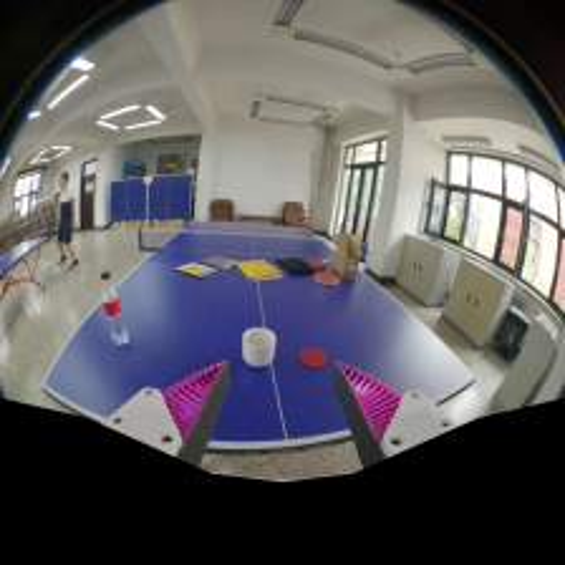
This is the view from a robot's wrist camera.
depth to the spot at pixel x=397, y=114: 8.3 feet
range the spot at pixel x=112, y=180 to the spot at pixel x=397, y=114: 27.9 feet
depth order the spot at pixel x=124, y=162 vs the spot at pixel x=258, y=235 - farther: the spot at pixel x=124, y=162
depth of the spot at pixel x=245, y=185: 20.4 feet
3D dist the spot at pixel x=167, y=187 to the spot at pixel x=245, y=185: 7.9 feet
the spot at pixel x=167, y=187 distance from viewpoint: 18.0 feet
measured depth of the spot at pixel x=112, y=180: 17.4 feet
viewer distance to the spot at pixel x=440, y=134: 8.1 feet
